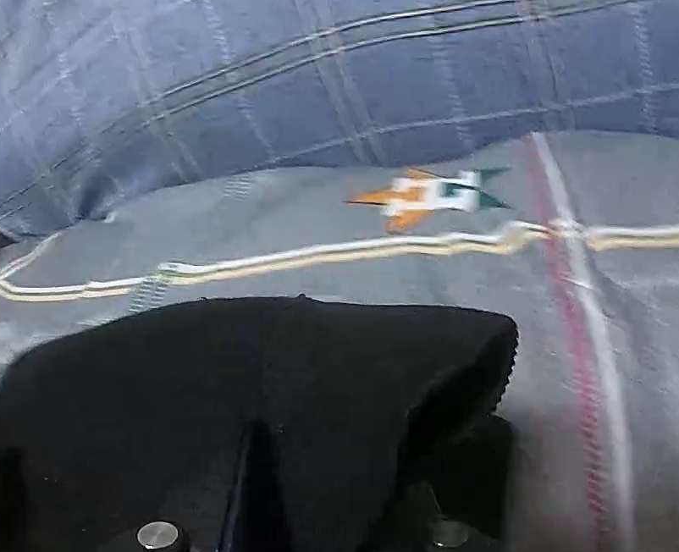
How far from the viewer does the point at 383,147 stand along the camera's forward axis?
0.401m

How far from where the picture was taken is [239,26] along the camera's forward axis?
0.367 meters

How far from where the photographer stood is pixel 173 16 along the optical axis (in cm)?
37.2

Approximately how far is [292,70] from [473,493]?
325 millimetres

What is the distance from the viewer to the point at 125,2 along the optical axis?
37.4 cm

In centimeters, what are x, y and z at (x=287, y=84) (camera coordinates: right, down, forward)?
(-3.8, -14.7, 38.2)

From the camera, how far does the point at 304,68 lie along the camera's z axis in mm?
373

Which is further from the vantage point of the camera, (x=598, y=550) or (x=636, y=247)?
(x=636, y=247)

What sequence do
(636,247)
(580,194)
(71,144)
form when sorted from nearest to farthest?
(636,247) < (580,194) < (71,144)

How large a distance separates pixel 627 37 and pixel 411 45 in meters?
0.163

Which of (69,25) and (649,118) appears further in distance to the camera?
(69,25)

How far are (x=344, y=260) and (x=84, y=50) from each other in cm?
32.0

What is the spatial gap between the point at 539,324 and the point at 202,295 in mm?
182

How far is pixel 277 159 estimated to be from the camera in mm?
418

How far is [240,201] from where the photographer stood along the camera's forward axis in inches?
14.94

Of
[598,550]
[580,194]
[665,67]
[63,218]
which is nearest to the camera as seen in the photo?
[598,550]

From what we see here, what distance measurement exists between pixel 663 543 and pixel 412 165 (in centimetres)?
32.2

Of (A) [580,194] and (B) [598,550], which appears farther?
(A) [580,194]

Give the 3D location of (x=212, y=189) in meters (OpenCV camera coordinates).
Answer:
(-0.101, -0.070, 0.408)

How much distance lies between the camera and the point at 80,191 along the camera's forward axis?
464 mm

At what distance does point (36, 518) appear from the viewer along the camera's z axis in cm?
12.2

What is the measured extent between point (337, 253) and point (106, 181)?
11.14 inches

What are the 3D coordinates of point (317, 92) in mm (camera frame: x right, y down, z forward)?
(-15, -139, 382)
